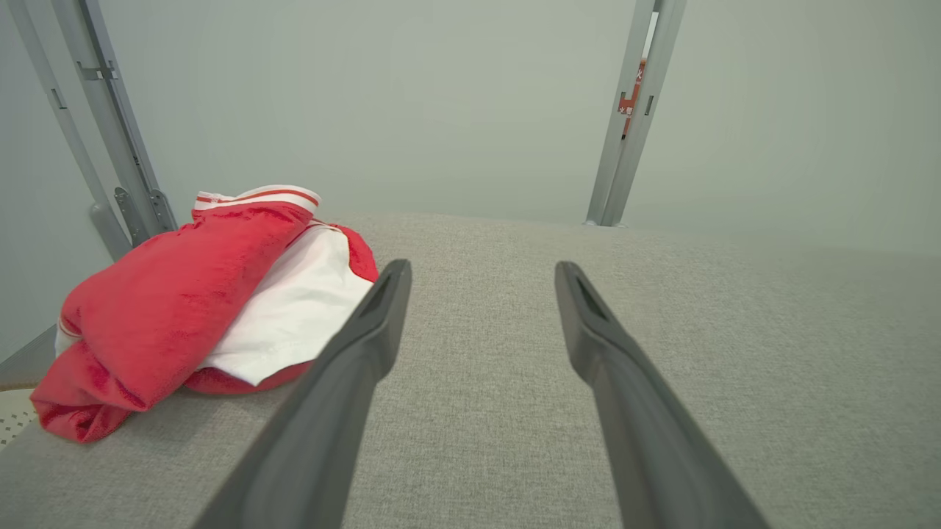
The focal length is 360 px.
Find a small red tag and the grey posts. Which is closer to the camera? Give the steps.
Small red tag: at (628, 105), depth ≈ 66.5 cm
Grey posts: at (614, 184), depth ≈ 74.4 cm
Comparison: 66.5 < 74.4
Closer to the camera: small red tag
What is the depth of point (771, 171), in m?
0.71
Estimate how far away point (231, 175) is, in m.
0.78
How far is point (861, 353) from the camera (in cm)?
27.6
